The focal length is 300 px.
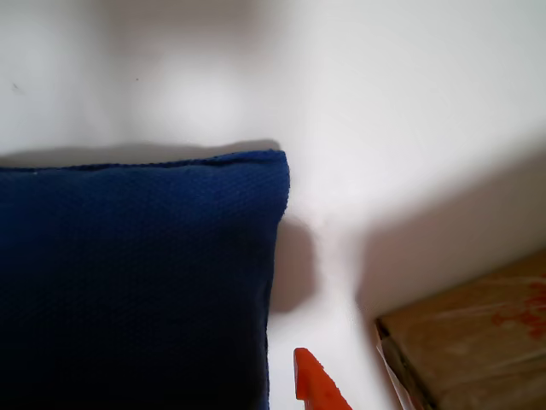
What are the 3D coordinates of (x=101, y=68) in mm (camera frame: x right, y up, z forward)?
(-42, 35, 73)

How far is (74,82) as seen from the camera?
7.3 centimetres

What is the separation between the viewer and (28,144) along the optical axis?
77mm

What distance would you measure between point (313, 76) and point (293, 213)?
0.036 meters

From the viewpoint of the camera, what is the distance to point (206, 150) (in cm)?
7.9

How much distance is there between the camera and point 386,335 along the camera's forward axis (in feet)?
0.272

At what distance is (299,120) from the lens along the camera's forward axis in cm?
7.8

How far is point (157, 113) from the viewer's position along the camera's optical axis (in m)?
0.076

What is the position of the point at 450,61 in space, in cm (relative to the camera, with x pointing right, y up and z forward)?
(4.6, 3.8, 7.5)

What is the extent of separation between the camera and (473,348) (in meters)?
0.066

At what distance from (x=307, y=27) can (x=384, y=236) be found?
0.059 m

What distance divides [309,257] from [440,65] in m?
0.061

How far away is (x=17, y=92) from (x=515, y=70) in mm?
128

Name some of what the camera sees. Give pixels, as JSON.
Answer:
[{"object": "bag", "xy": [136, 282]}]

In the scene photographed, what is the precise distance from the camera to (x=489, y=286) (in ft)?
0.273
